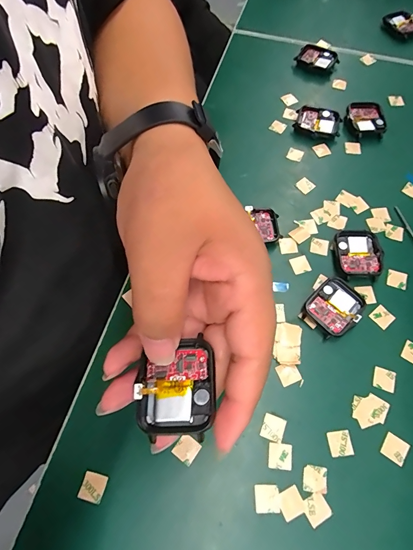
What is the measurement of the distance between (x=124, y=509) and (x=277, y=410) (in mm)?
118

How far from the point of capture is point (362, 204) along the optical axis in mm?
305

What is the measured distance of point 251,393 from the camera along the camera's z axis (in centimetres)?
15.0

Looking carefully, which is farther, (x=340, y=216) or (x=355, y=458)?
(x=340, y=216)

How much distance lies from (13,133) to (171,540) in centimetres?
25.7

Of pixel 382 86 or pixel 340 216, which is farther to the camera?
pixel 382 86

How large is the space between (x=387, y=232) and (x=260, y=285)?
209mm

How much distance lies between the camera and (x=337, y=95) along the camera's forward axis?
37.3 centimetres

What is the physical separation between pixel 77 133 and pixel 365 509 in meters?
0.305

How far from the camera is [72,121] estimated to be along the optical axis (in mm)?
206

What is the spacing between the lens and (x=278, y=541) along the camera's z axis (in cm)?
20.9

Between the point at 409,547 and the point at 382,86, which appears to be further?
the point at 382,86

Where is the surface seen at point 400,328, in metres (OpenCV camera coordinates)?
(0.156, 0.043, 0.259)

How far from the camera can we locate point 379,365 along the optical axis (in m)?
0.248

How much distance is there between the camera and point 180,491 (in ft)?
0.734

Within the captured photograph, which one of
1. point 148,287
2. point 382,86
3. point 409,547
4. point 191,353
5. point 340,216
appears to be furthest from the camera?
point 382,86

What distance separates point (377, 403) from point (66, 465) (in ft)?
0.724

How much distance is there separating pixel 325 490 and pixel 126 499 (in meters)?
0.130

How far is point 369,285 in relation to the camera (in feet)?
0.891

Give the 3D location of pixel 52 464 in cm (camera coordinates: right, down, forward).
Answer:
(-10.3, 12.7, 23.1)

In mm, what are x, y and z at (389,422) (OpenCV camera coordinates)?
(131, 105, 232)

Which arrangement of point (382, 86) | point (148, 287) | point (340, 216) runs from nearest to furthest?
1. point (148, 287)
2. point (340, 216)
3. point (382, 86)

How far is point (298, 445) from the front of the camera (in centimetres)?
22.9
